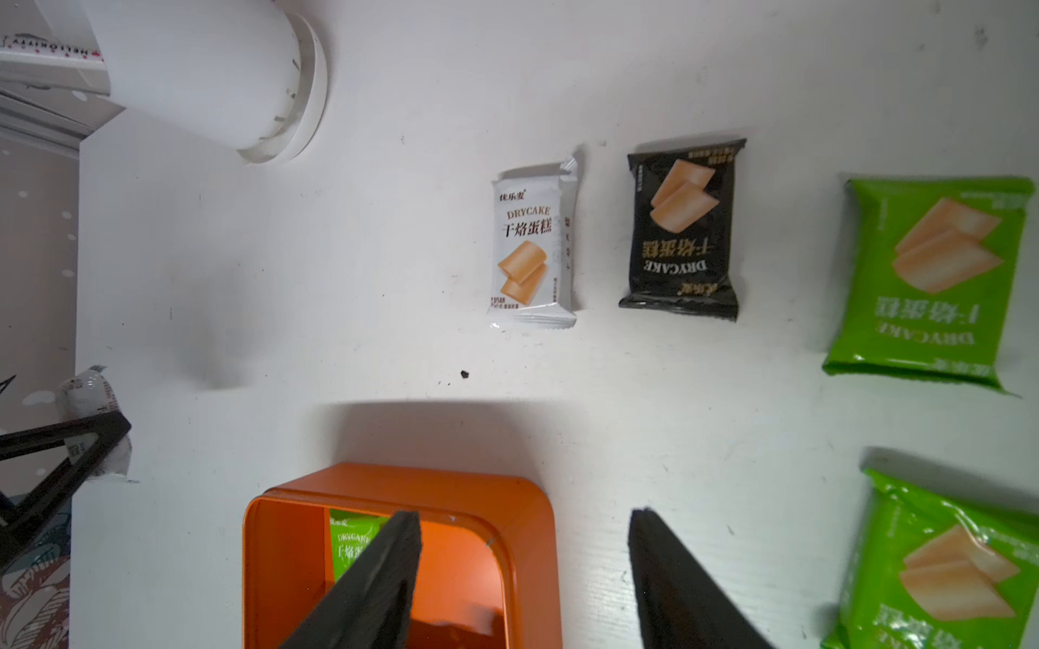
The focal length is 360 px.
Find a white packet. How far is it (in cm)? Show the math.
Pixel: (532, 276)
Edges: (494, 242), (570, 243)
Apparent size = √((570 - 494)² + (243 - 242)²) = 76 px
Actual size ≈ 4.4 cm
Depth = focal length × actual size / apparent size = 360 × 4.4 / 76 = 20.8 cm
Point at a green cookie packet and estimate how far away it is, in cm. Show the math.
Pixel: (939, 231)
Edges: (914, 377), (943, 180)
Apparent size = √((943 - 914)² + (377 - 180)²) = 199 px
Actual size ≈ 7.2 cm
Depth = focal length × actual size / apparent size = 360 × 7.2 / 199 = 13.0 cm
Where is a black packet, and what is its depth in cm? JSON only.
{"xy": [679, 262], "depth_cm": 17.4}
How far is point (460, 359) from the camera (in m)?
0.236
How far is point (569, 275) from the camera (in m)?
0.204
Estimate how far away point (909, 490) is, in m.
0.139
